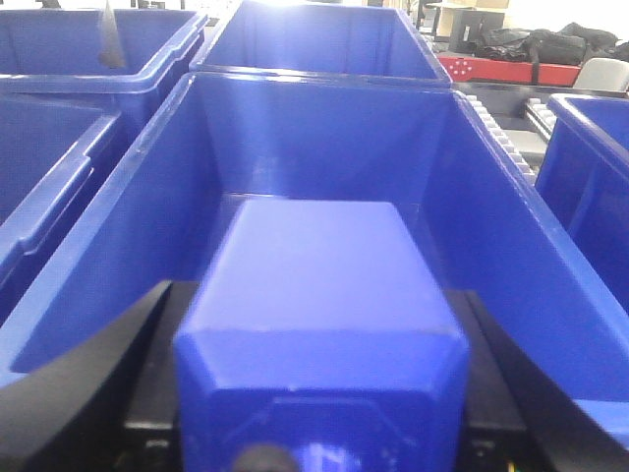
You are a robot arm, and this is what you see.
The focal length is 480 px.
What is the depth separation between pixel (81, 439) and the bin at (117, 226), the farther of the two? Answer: 29.0 cm more distance.
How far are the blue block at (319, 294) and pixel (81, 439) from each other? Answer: Just about 3.9 cm.
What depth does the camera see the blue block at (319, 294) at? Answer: Roughly 7.9 cm.
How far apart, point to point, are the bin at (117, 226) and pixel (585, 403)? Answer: I'd say 30.7 cm.
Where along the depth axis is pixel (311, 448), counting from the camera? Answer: About 6.4 cm.
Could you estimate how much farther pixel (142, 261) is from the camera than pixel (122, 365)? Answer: Around 32.7 cm deeper.
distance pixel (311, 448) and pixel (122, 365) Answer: Estimated: 3.5 cm.
